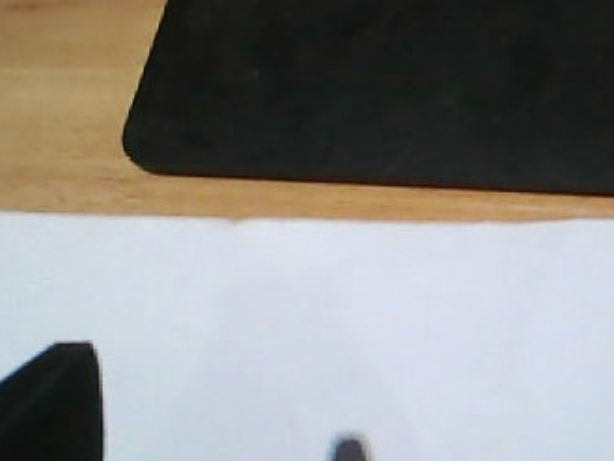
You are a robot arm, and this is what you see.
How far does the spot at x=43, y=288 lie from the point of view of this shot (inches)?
roughly 10.8 inches
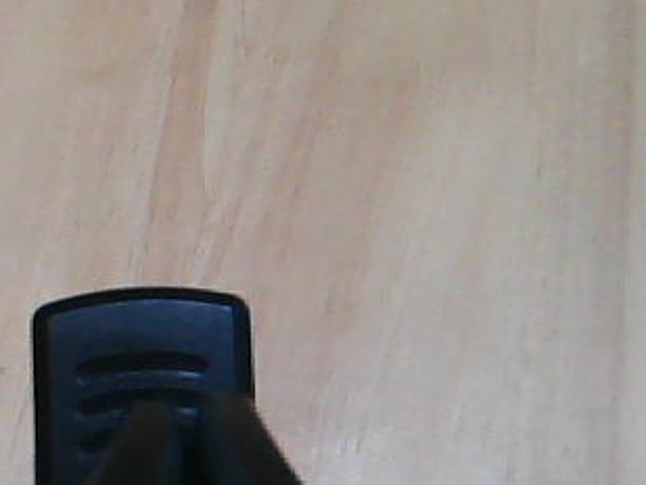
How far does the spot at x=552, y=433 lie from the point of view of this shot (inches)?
roughly 9.3 inches
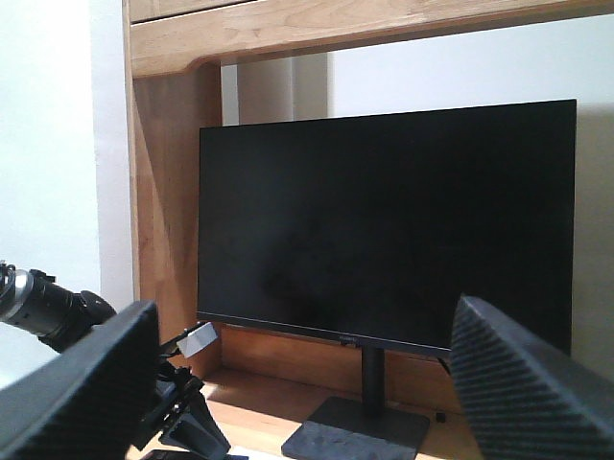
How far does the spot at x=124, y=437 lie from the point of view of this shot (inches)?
roughly 3.9 inches
